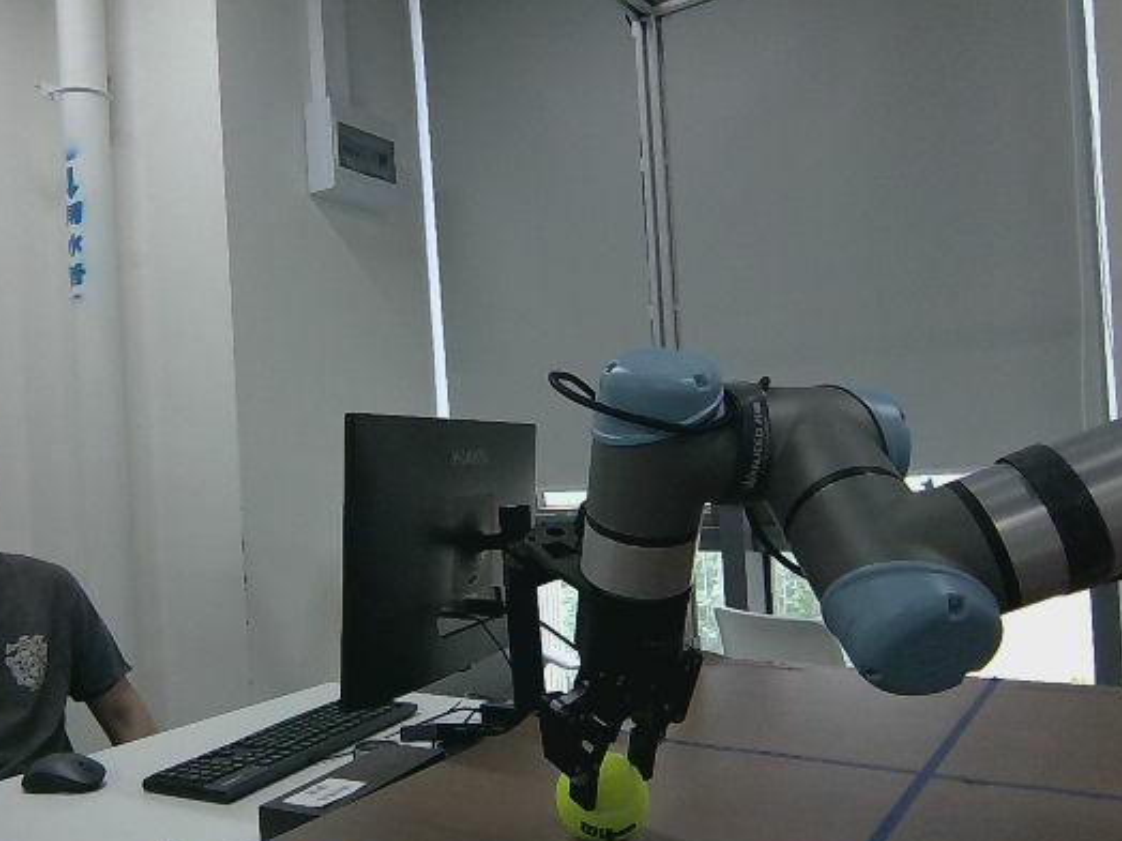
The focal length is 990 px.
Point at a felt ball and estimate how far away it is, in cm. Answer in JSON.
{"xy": [619, 814], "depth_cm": 71.1}
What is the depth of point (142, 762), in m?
1.341
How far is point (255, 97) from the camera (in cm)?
243.6
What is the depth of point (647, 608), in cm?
64.7
